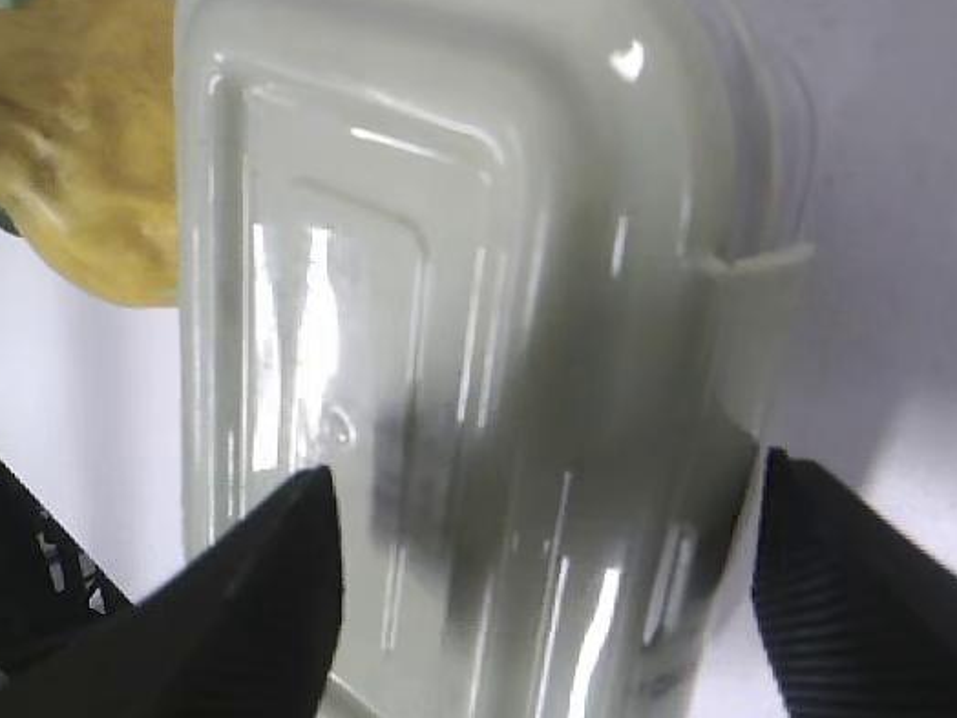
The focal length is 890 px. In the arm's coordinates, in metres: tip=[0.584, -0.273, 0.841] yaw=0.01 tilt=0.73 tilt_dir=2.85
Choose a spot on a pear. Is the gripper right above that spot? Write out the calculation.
Pear: pixel (81, 134)
Going straight down, the gripper lands at: (732, 428)
Offset right in the image ≈ -0.124 m
Offset up in the image ≈ 0.050 m
Image right, in the arm's axes = (cos(yaw), sin(yaw)) = (cos(0.01), sin(0.01)) = (1.000, 0.010)
Image up, in the arm's axes = (-sin(yaw), cos(yaw)) = (-0.010, 1.000)
Move = offset right × image right + offset up × image up = -0.124 × (1.000, 0.010) + 0.050 × (-0.010, 1.000) = (-0.124, 0.049) m
New position = tip + move = (0.584, -0.273) + (-0.124, 0.049) = (0.460, -0.224) m
Length of the move = √((-0.124)² + 0.049²) = 0.133 m
Lined up (within 0.02 m)? 0.133 ≥ 0.02, so no
